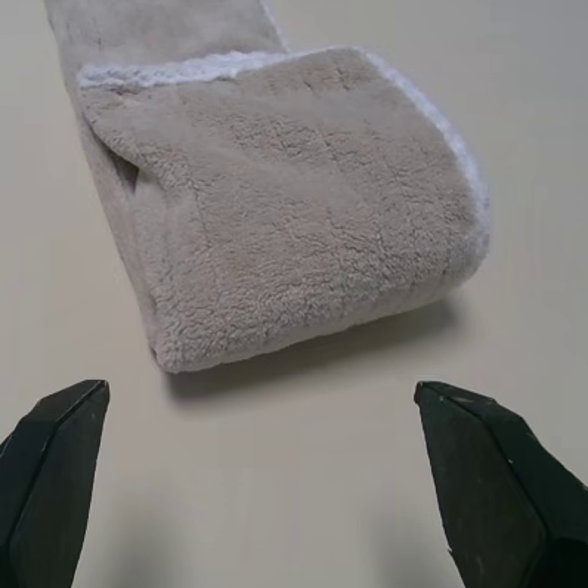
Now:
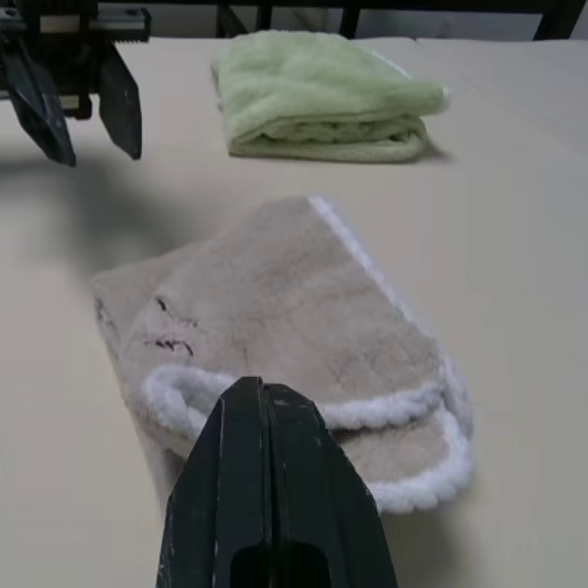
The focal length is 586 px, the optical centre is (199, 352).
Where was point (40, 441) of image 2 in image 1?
out of view
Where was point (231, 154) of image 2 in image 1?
out of view
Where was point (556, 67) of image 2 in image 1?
out of view
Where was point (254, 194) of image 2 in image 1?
out of view
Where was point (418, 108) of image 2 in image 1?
out of view
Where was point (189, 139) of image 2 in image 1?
out of view
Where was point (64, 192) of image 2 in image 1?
out of view
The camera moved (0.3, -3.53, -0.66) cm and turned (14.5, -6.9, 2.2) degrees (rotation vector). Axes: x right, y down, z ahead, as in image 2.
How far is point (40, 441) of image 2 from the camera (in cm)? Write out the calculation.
Match in image 1: out of view, so can't triangulate
Estimated depth ≈ 22.9 cm
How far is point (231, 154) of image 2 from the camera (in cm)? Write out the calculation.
Match in image 1: out of view, so can't triangulate
Estimated depth ≈ 41.7 cm
